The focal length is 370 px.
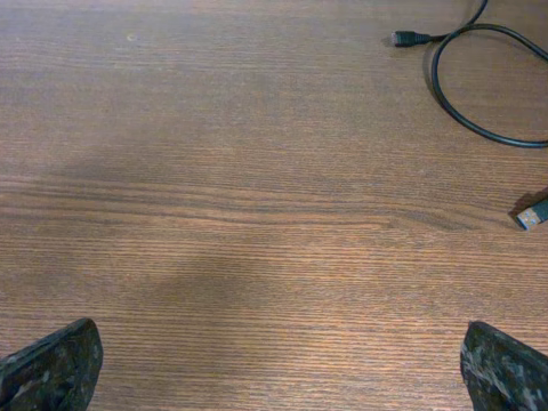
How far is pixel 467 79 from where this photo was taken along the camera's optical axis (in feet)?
1.183

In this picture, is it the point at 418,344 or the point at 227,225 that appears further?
the point at 227,225

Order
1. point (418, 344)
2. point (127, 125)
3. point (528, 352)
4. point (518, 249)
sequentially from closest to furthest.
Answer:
point (528, 352)
point (418, 344)
point (518, 249)
point (127, 125)

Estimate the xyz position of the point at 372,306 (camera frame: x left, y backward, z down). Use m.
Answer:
(-0.062, -0.232, 0.064)

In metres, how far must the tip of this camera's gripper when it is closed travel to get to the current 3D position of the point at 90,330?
0.048

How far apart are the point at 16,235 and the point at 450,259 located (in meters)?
0.299

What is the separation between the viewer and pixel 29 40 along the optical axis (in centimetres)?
38.6

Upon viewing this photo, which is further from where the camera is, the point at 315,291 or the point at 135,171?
the point at 135,171

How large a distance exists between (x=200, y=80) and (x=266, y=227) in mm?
174

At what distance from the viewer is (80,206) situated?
0.271 metres

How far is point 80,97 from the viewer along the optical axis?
337 mm

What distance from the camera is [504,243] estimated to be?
0.257 metres

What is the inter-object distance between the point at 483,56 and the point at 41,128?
1.419ft

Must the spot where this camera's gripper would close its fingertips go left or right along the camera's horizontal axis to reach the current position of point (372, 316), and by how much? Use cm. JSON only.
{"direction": "right", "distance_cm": 5.9}

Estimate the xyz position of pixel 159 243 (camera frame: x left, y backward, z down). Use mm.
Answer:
(78, -255, 26)

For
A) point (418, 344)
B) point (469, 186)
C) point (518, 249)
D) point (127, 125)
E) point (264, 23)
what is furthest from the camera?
point (264, 23)

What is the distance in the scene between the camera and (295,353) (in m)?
0.216

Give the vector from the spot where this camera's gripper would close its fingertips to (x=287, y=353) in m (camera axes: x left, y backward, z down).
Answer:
(-0.006, -0.121, 0.052)

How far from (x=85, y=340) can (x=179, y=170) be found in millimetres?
212

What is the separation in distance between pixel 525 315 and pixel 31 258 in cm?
32.3

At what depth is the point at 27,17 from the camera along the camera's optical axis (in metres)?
0.410

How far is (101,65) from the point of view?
36.4cm

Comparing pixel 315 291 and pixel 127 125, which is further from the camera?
pixel 127 125

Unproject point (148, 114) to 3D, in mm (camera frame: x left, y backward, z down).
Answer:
(109, -326, -79)

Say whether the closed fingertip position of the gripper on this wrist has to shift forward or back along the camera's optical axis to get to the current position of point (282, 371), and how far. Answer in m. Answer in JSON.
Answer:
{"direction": "forward", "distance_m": 0.116}

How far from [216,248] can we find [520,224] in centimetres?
22.1

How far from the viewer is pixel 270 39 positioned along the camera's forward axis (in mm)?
393
